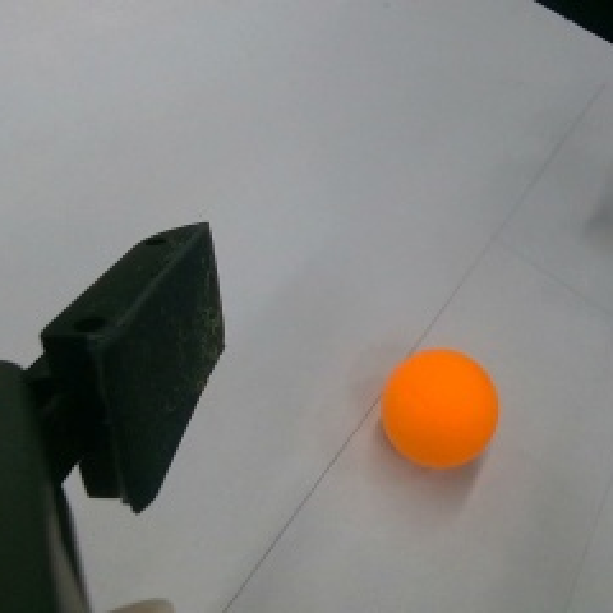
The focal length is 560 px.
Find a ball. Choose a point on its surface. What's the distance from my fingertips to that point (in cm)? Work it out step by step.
Where the fingertips would meet: at (415, 282), depth ≈ 10.8 cm
Ball: at (438, 409), depth ≈ 17.3 cm
Forward = object depth − fingertip depth = 17.3 − 10.8 = 6.5 cm
Right of the fingertips ≈ 1.0 cm
Down from the fingertips ≈ 3.7 cm
Distance = √(forward² + right² + down²) = √(6.5² + 1.0² + 3.7²) = 7.5 cm
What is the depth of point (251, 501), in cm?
17.9
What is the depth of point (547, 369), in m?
0.238
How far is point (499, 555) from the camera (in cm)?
18.9
